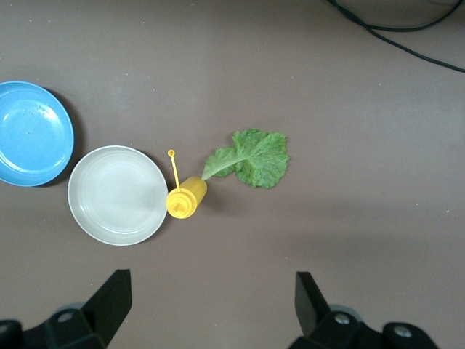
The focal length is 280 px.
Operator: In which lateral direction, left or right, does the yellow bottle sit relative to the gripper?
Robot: left
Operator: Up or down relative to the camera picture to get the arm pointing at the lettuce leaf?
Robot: up
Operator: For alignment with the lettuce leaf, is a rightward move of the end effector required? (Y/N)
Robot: Y
